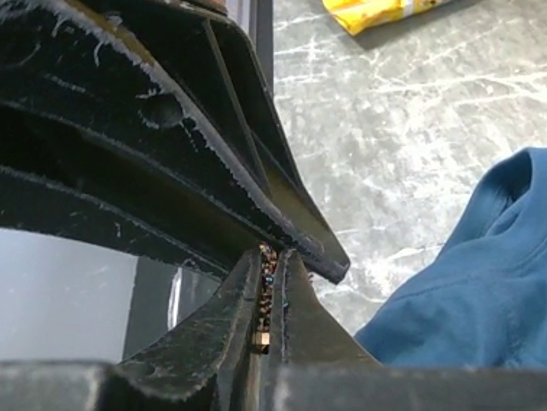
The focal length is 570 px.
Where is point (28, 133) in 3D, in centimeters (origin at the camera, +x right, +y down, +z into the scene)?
(-5.0, -1.5, 11.7)

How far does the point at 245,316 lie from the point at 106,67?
4.8 centimetres

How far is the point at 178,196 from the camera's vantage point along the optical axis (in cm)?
14.4

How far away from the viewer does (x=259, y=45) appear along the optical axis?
2.354 ft

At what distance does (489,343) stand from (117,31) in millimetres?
226

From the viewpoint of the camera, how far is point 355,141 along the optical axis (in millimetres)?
541

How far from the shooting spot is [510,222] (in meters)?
0.315

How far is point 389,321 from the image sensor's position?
0.987ft

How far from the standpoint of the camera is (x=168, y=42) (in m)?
0.136

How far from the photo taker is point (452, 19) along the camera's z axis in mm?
577

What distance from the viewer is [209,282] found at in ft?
1.713

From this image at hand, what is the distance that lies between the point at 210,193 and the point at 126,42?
0.140 feet

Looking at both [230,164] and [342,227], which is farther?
[342,227]

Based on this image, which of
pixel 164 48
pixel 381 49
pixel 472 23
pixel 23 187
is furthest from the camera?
pixel 381 49

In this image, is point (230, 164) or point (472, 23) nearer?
point (230, 164)

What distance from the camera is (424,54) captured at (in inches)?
22.25

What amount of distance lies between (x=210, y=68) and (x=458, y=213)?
0.341 m

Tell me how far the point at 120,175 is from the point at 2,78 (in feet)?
0.155

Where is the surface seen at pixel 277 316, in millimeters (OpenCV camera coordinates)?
(1, 19, 97)

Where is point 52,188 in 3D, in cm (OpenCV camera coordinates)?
(-4.5, -0.3, 11.7)

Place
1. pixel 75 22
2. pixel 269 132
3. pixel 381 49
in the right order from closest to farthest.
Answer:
pixel 75 22 < pixel 269 132 < pixel 381 49

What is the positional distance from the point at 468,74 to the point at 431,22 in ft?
0.321

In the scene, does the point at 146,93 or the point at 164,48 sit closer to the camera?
the point at 146,93
